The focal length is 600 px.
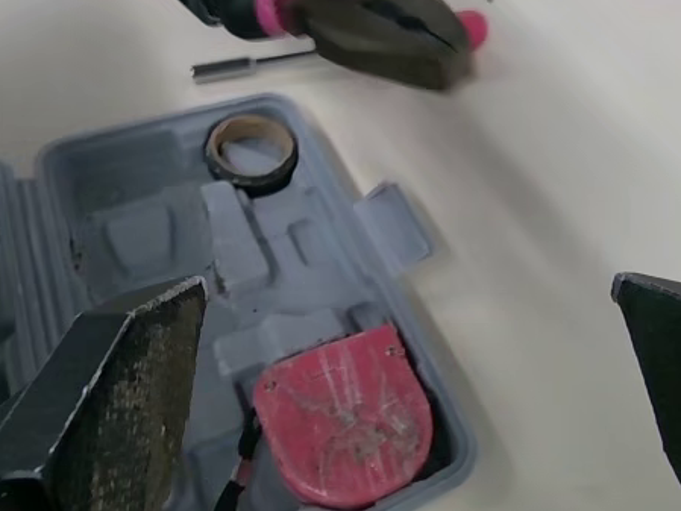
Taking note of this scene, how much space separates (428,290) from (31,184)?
17.4 centimetres

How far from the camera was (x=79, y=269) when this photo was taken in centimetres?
23.2

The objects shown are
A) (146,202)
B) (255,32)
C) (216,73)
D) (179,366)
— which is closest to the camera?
(179,366)

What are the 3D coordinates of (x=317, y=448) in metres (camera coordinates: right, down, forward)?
(-0.008, 0.065, 0.200)

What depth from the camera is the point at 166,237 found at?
256 mm

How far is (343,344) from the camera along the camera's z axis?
22.1cm

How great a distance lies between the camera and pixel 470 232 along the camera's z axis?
0.932 feet

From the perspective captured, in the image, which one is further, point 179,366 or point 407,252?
point 407,252

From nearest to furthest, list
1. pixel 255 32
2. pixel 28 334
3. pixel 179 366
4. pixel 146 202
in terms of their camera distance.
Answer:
pixel 179 366 → pixel 255 32 → pixel 28 334 → pixel 146 202

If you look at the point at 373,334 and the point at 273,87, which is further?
the point at 273,87

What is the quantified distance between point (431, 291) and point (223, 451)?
11.0cm

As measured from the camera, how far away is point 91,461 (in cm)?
6.3

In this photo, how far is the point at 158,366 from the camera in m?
0.080

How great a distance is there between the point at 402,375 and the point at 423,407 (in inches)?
0.55

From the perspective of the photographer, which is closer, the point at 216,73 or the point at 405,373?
the point at 405,373

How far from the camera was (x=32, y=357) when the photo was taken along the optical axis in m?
0.210

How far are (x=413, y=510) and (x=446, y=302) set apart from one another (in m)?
0.093

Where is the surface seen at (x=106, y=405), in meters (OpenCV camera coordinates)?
(-0.026, 0.017, 0.066)

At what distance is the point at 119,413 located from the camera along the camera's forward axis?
6.8 centimetres

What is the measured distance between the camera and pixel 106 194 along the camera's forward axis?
263 millimetres

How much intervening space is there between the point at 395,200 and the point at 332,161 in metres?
0.060

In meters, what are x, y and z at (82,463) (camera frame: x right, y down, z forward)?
(-0.026, 0.021, 0.061)

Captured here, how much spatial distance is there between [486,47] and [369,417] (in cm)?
25.6
